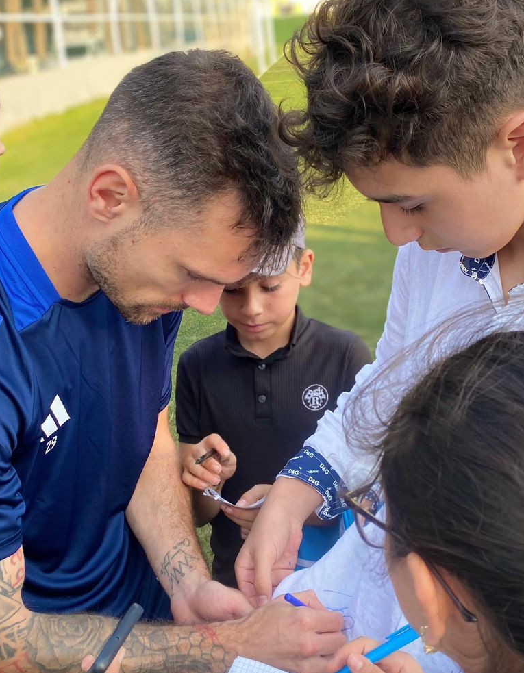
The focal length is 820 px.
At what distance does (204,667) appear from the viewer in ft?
5.44

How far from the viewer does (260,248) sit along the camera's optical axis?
162 cm

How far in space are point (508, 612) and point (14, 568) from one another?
89cm

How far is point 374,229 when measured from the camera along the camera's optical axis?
325 inches

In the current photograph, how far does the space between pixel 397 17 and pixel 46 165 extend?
10.8 ft

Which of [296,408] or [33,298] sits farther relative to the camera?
[296,408]

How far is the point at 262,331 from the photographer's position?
2221mm

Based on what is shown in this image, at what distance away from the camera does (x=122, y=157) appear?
1562 mm

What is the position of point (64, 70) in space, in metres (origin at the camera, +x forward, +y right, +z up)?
(13.73, -3.30, 4.44)

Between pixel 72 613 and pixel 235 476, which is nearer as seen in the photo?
pixel 72 613

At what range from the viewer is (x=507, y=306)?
1453mm

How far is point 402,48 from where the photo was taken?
4.34 feet

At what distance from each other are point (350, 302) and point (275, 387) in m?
4.10

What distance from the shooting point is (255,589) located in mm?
1774

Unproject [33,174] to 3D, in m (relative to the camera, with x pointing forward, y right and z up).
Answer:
(3.89, -1.08, 0.76)

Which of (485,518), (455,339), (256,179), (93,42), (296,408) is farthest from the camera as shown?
(93,42)

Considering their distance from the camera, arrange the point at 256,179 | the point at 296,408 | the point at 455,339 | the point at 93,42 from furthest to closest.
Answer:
the point at 93,42, the point at 296,408, the point at 256,179, the point at 455,339

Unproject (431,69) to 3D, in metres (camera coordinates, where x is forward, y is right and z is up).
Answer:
(1.32, 0.27, 0.43)

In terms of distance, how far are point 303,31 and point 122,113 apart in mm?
377

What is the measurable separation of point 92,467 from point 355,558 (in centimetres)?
58

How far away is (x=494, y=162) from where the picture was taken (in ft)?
4.57

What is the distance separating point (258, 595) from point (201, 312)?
62cm

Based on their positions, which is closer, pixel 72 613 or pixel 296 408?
pixel 72 613
